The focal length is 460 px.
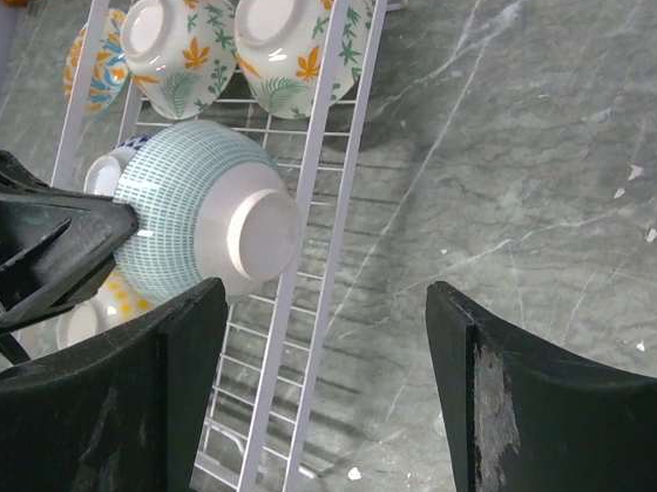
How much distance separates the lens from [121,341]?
93 mm

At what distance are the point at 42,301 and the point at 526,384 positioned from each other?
0.24 metres

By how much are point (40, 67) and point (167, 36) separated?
0.40 metres

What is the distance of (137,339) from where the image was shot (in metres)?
0.09

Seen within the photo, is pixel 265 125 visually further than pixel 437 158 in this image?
Yes

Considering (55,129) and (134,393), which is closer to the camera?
(134,393)

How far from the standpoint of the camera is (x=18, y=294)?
233 mm

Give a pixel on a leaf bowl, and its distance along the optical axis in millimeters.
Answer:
[293,31], 310 millimeters

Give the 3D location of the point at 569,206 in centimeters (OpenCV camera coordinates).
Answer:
(15.8, -2.6, 29.6)

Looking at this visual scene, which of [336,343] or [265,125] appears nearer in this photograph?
[336,343]

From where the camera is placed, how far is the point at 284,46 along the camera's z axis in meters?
0.31

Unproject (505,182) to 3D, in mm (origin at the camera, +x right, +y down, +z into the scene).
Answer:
(124, -45, 318)

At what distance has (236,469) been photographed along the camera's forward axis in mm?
406

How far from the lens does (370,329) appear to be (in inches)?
14.07

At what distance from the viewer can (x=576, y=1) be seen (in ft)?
1.00

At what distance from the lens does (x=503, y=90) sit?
32.5 centimetres

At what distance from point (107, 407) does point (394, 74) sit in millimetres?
351

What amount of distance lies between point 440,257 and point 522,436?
0.27m
